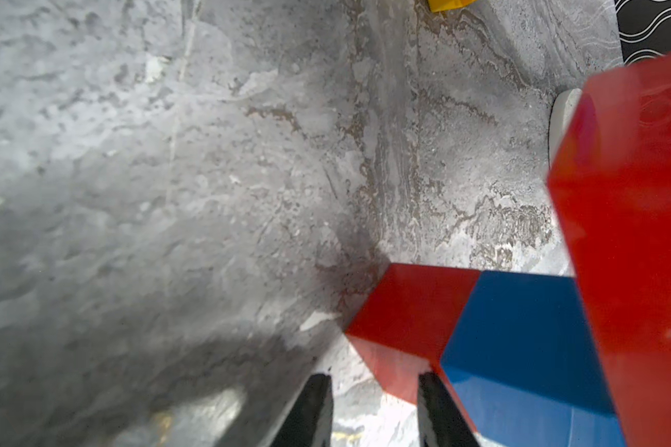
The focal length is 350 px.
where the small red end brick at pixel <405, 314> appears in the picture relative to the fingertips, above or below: above
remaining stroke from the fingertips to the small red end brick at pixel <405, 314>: 0.8 in
